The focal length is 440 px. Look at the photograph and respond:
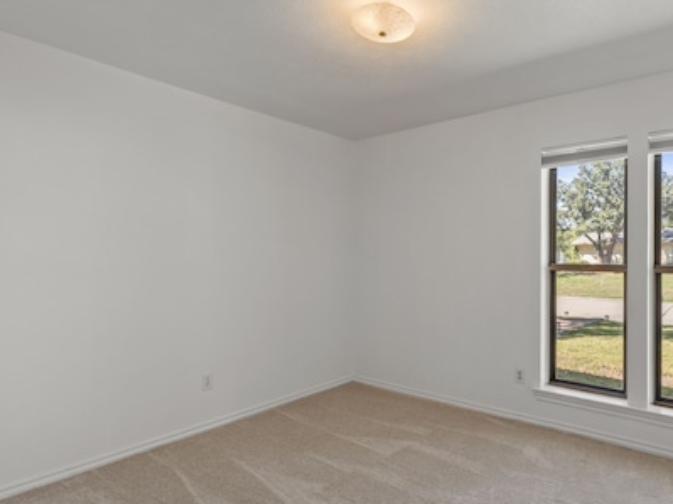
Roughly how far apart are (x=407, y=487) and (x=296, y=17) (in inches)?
104

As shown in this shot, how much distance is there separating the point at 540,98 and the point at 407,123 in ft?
4.11

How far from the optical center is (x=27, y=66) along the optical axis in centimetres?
290

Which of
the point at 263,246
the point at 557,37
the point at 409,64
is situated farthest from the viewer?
the point at 263,246

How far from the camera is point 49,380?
9.72 feet

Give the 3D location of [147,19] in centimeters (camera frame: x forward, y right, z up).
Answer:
(251, -95, 121)

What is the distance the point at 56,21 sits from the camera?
2621 mm

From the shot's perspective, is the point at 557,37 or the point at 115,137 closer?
the point at 557,37

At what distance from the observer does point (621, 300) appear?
116 inches

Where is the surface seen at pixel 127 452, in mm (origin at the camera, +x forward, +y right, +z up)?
(3215, -1346, -1338)

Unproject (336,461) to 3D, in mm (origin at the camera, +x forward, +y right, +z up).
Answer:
(2921, 25, -1369)

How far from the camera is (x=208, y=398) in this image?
3.65 metres

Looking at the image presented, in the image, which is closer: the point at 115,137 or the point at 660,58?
the point at 660,58

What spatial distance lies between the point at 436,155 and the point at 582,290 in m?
1.76

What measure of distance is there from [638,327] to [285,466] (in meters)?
2.53

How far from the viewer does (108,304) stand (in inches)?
126

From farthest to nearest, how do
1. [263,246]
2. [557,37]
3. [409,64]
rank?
1. [263,246]
2. [409,64]
3. [557,37]

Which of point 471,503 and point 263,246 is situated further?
point 263,246

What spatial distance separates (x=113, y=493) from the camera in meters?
2.72

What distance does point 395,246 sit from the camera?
4.41m

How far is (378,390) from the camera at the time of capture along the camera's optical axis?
4368 mm

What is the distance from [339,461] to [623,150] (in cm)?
289

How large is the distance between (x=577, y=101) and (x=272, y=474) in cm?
331
